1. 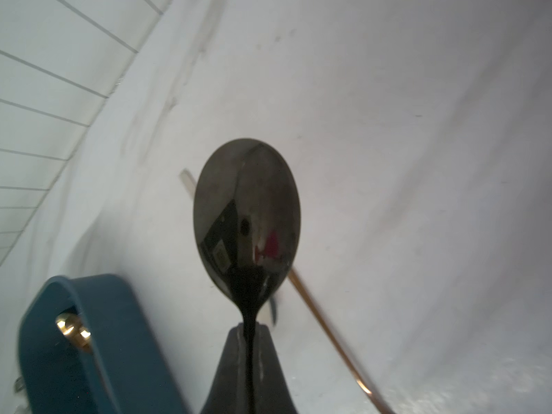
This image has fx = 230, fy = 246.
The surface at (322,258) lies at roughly 18.9cm from the camera.
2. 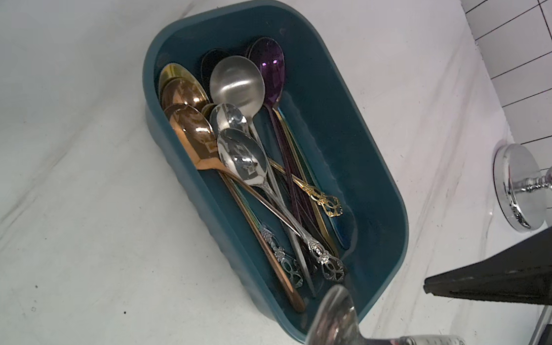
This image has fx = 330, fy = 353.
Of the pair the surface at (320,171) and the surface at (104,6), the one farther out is the surface at (320,171).
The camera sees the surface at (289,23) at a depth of 28.8cm.
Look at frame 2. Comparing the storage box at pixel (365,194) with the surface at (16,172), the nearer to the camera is the surface at (16,172).
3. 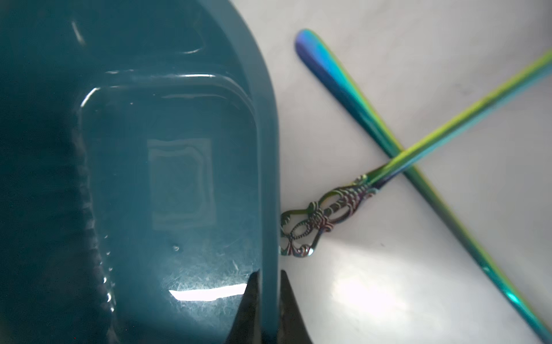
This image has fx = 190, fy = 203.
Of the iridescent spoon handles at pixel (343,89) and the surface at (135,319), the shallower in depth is the iridescent spoon handles at pixel (343,89).
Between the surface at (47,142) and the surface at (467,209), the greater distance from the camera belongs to the surface at (47,142).
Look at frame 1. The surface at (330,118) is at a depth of 18.8cm.
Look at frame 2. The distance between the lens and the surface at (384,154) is 41.1cm.
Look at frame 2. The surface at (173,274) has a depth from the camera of 25.5cm.
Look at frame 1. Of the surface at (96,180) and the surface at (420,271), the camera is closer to the surface at (420,271).
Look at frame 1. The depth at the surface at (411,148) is 17.0cm.
